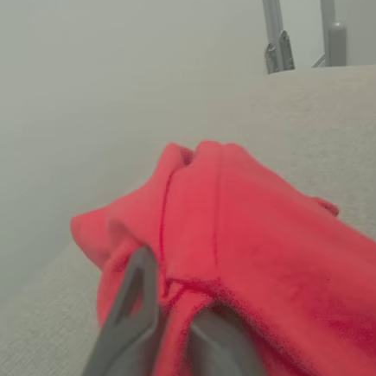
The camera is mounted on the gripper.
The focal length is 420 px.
Input: Please report the distance between the lens and the surface at 66,282. Report lengths in centimetres. No need to be exact.
Output: 38 centimetres
Input: How far away does the surface at 10,266 sit from the point where this was shot, in centimetres? No need to be exact.
Output: 65 centimetres
Input: Compare the surface at 349,157 with the surface at 3,257: which one is closer to the camera?
Output: the surface at 349,157
Input: I want to know how far the surface at 118,148 is from the camera. Report lengths in centimetres. No need to be exact.
Output: 78 centimetres
Input: the camera and the surface at 30,137 more than 150 centimetres apart? Reply YES or NO.
Output: NO
Input: how far away is the surface at 10,214 from the camera in this shot
Report lengths in centimetres. No need to be exact.
Output: 64 centimetres
Input: In the actual world, the surface at 66,282 is how far from the surface at 10,214, in centimetres? No need to be exact.
Output: 31 centimetres
